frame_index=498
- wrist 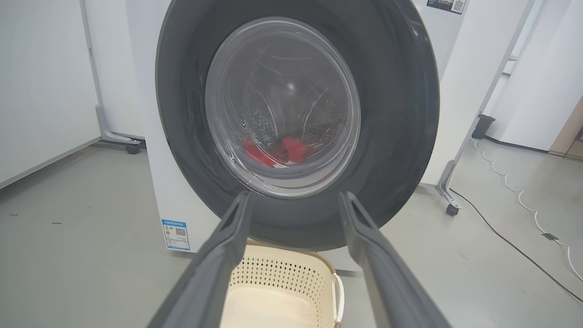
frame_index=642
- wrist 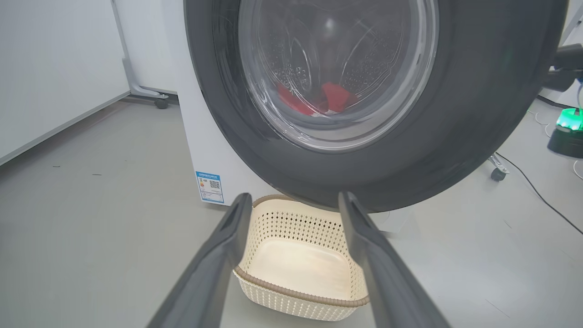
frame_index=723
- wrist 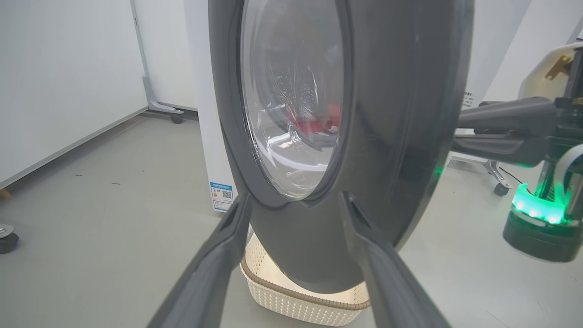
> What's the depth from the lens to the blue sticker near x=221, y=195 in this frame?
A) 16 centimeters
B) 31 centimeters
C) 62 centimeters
C
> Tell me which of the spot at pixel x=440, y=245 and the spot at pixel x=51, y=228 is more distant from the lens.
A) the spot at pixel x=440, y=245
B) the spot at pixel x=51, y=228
A
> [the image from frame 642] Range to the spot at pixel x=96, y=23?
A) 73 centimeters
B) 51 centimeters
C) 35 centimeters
A
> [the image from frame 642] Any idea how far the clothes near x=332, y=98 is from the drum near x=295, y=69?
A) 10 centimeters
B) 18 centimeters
A
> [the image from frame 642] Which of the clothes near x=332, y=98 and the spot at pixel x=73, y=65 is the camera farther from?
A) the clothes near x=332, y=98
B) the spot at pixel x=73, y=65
B
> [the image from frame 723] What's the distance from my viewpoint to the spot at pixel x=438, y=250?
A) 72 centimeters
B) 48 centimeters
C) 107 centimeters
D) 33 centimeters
A
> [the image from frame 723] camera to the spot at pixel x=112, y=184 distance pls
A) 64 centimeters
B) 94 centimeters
A
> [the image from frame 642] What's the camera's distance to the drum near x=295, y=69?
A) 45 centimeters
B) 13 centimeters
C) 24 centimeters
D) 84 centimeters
A
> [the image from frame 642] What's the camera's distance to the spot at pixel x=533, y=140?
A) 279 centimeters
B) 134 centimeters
B
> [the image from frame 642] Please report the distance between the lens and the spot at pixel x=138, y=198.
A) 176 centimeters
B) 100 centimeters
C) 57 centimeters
C
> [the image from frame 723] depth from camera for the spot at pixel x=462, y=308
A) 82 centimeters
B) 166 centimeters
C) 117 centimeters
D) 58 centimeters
D
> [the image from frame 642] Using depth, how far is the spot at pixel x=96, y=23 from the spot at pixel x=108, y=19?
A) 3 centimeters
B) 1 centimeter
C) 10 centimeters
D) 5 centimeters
D
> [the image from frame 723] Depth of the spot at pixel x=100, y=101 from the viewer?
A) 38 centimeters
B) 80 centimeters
B
